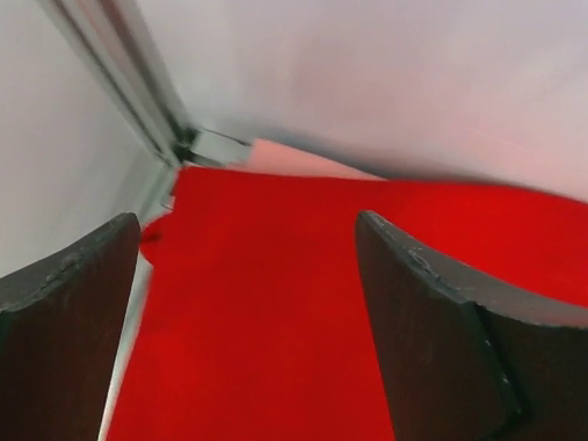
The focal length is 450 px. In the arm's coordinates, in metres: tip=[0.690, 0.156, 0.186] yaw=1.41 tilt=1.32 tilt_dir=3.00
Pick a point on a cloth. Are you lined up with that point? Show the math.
Cloth: pixel (253, 353)
Going straight down, the gripper lands at: (265, 287)
Error right in the picture ≈ -0.008 m
Error up in the picture ≈ -0.035 m
Picture right, in the arm's axes = (cos(yaw), sin(yaw)) = (cos(1.41), sin(1.41)) = (0.160, 0.987)
Picture up, in the arm's axes = (-sin(yaw), cos(yaw)) = (-0.987, 0.160)
Move = error right × picture right + error up × picture up = -0.008 × (0.160, 0.987) + (-0.035) × (-0.987, 0.160) = (0.033, -0.013) m
Goal = tip + move = (0.690, 0.156) + (0.033, -0.013) = (0.723, 0.143) m
Distance to move = √(0.033² + (-0.013)²) = 0.035 m
Lined up (within 0.02 m)? 0.035 ≥ 0.02, so no
